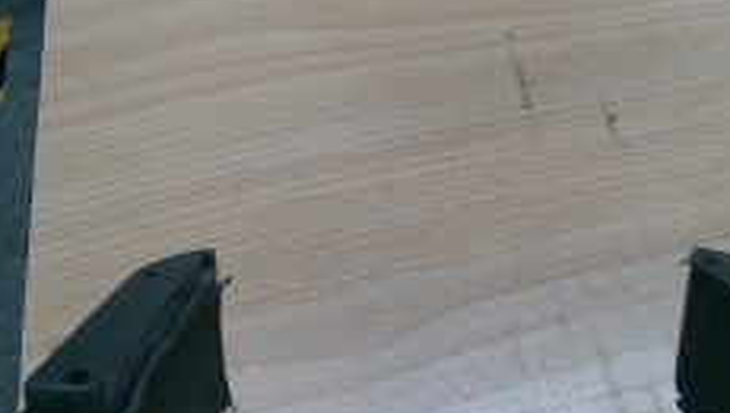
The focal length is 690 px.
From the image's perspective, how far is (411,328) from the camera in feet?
0.562

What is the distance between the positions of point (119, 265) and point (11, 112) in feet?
3.301

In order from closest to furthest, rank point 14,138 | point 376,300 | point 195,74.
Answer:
point 376,300, point 195,74, point 14,138

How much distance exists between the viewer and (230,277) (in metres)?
0.187

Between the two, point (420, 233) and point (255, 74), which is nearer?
point (420, 233)

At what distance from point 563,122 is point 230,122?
0.323 ft

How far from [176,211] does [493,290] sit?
9.4cm

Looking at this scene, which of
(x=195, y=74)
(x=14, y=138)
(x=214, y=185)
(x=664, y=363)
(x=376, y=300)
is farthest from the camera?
(x=14, y=138)

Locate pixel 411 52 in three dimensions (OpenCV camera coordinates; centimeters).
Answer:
(1.4, -4.7, 21.4)

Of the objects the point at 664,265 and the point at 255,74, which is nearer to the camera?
the point at 664,265

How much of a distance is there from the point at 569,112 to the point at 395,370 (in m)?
0.088

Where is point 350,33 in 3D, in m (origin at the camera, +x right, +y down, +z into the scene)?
(-0.004, -0.054, 0.222)

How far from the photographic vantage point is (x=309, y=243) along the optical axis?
0.188 meters

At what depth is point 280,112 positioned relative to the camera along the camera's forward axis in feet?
0.694

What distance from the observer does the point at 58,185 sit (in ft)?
0.697

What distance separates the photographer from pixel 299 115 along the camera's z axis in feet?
0.689

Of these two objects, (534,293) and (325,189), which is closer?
(534,293)

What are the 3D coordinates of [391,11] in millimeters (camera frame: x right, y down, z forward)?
(9, -62, 224)

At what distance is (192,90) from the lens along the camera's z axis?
22.2cm

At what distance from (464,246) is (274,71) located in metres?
0.086

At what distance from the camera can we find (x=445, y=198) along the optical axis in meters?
0.188

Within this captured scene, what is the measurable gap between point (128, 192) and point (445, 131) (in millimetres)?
95

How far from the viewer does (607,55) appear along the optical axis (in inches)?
7.94
